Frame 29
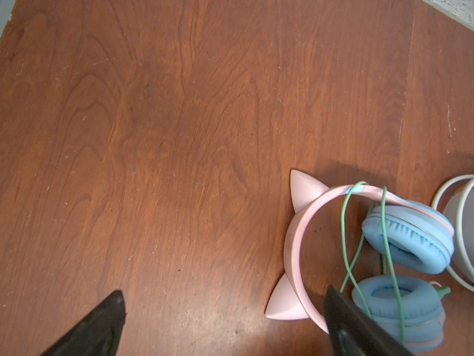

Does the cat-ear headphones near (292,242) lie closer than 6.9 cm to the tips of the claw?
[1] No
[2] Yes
[1] No

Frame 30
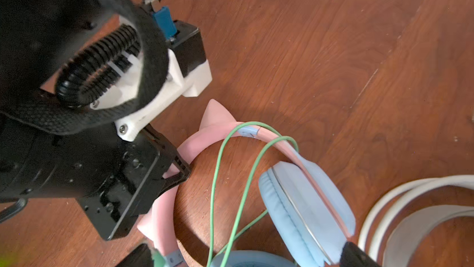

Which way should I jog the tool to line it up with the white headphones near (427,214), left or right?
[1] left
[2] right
[2] right

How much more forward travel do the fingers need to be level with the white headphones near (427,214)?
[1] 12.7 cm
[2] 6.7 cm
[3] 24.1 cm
[2] 6.7 cm

